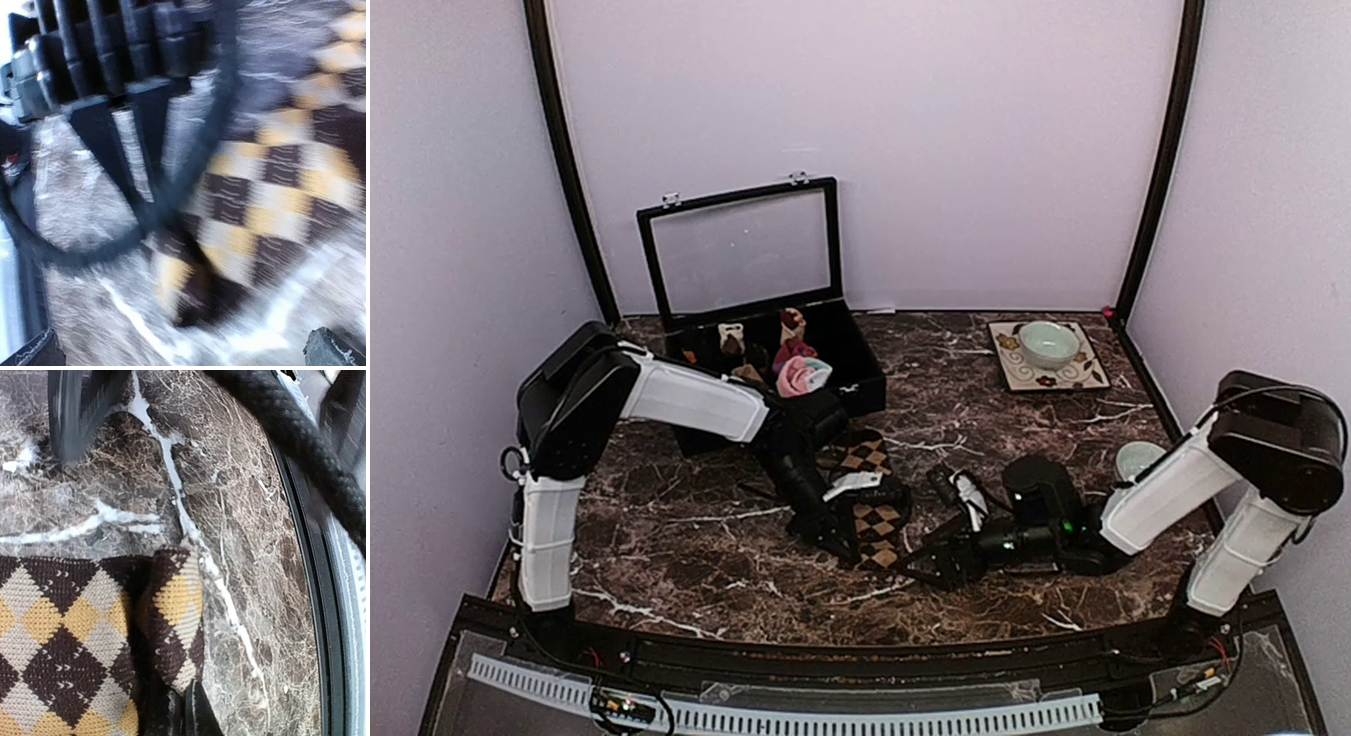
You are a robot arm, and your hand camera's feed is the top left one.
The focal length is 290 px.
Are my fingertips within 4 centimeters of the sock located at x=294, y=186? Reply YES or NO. NO.
